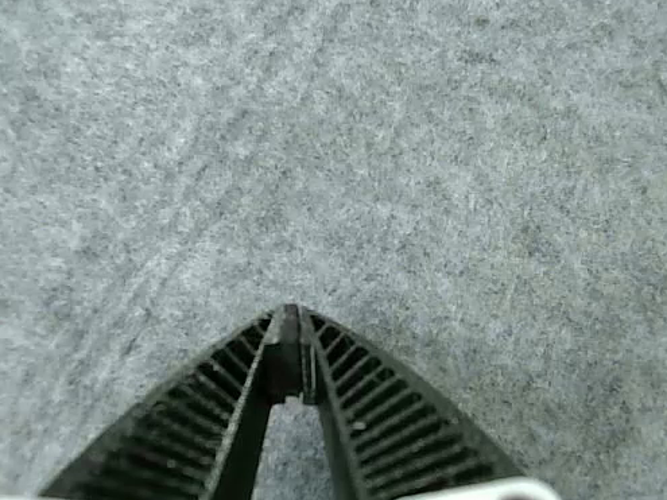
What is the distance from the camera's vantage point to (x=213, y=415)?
0.333ft

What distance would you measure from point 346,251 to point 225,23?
0.080 metres

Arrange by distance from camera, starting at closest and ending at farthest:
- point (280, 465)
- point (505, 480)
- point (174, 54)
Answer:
point (505, 480), point (280, 465), point (174, 54)

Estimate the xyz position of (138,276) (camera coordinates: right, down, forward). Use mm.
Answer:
(-51, 7, 162)

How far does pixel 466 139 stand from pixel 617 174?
1.72 inches

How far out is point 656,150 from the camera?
0.178 m

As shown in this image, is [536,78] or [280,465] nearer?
[280,465]

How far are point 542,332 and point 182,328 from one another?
93 mm

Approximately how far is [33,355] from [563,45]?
6.85 inches

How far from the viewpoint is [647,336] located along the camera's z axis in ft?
0.534

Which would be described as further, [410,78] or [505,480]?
[410,78]

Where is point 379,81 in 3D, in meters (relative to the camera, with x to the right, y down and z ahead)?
(0.014, -0.050, 0.180)

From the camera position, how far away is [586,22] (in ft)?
0.621

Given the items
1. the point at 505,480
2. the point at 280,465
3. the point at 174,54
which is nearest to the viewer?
the point at 505,480

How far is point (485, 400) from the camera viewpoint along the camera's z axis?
6.17 inches

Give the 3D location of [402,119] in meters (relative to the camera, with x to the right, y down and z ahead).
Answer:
(0.020, -0.038, 0.178)

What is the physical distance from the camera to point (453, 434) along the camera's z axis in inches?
3.57

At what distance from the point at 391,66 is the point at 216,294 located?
0.278 ft

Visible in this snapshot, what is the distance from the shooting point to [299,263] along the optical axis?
0.164 metres

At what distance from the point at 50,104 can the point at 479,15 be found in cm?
13.1

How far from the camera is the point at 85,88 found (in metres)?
0.175

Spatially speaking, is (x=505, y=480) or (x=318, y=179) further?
(x=318, y=179)

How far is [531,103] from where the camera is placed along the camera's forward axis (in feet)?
0.594
